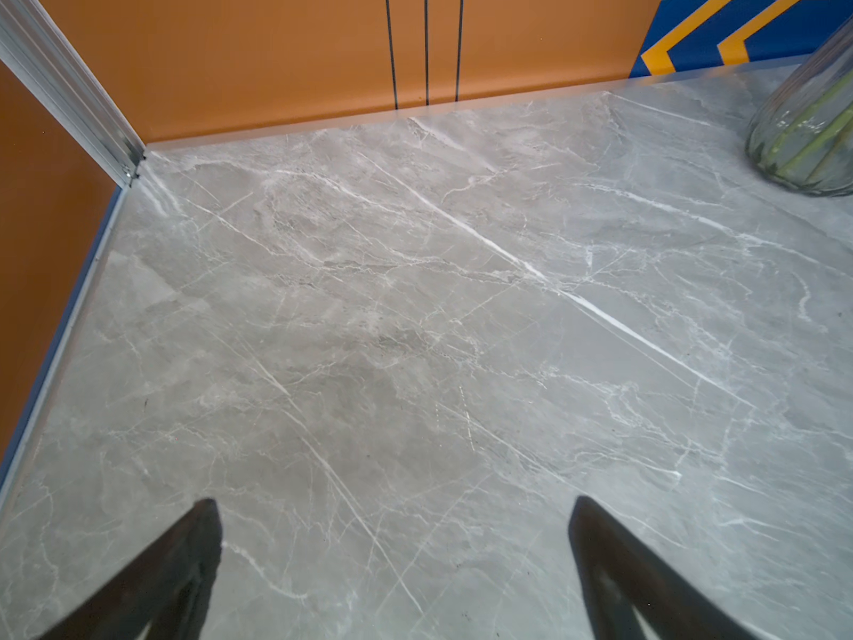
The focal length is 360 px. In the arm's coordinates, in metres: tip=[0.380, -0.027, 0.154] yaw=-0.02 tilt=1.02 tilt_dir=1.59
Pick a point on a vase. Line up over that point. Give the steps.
Vase: pixel (820, 161)
Spot straight below the gripper: (418, 533)
Offset right in the image ≈ 0.330 m
Offset up in the image ≈ 0.237 m
Image right, in the arm's axes = (cos(yaw), sin(yaw)) = (cos(-0.02), sin(-0.02)) = (1.000, -0.020)
Image up, in the arm's axes = (-sin(yaw), cos(yaw)) = (0.020, 1.000)
Move = offset right × image right + offset up × image up = 0.330 × (1.000, -0.020) + 0.237 × (0.020, 1.000) = (0.335, 0.230) m
New position = tip + move = (0.380, -0.027) + (0.335, 0.230) = (0.715, 0.203) m
Distance to move = √(0.335² + 0.230²) = 0.406 m
Lined up already (within 0.02 m)? 0.406 ≥ 0.02, so no
